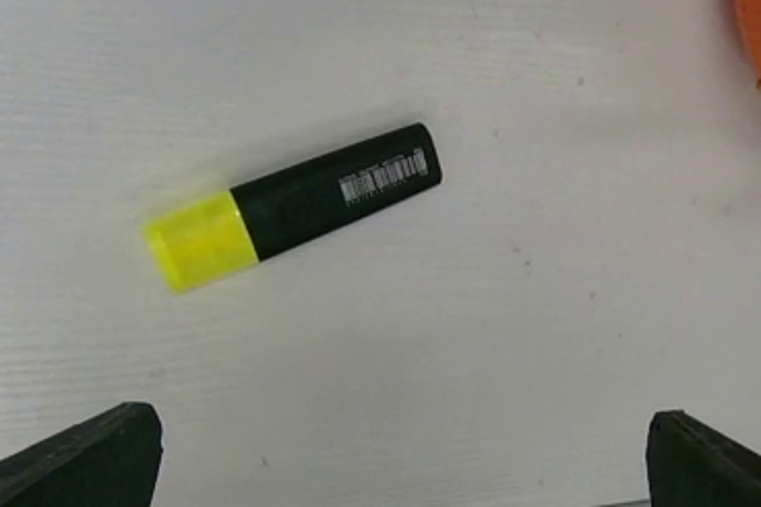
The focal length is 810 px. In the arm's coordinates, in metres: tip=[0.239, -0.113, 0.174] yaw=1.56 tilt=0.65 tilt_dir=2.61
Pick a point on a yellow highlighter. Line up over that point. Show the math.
Yellow highlighter: at (214, 239)
Spot straight below the gripper: (264, 252)
Gap right in the picture ~ -0.017 m
Gap up in the picture ~ 0.006 m
Picture right, in the arm's axes = (cos(yaw), sin(yaw)) = (cos(1.56), sin(1.56)) = (0.011, 1.000)
Picture up, in the arm's axes = (-sin(yaw), cos(yaw)) = (-1.000, 0.011)
Move = gap right * picture right + gap up * picture up = -0.017 * (0.011, 1.000) + 0.006 * (-1.000, 0.011) = (-0.006, -0.017) m
Goal = tip + move = (0.239, -0.113) + (-0.006, -0.017) = (0.233, -0.130) m
Length of the move = sqrt((-0.006)**2 + (-0.017)**2) = 0.018 m
Lined up already (within 0.02 m)? 0.018 < 0.02, so yes
